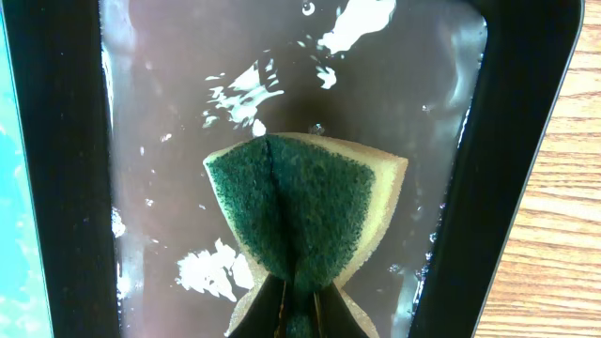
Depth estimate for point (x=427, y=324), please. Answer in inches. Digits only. 6.8
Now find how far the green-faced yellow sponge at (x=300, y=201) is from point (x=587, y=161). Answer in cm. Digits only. 16.0
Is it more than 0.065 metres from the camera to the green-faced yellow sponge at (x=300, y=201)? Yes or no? yes
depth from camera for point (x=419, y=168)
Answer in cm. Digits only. 15.2
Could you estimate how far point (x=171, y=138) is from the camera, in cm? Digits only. 15.1
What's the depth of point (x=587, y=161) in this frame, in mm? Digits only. 152
